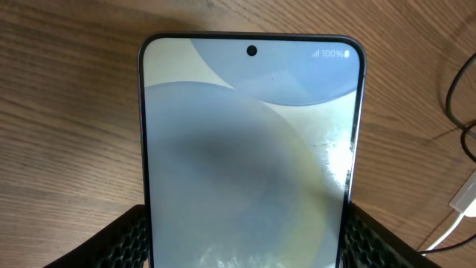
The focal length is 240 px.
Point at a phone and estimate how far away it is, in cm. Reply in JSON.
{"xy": [250, 101], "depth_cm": 8.2}
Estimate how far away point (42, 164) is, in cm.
18.9
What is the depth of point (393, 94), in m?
0.27
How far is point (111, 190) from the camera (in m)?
0.22
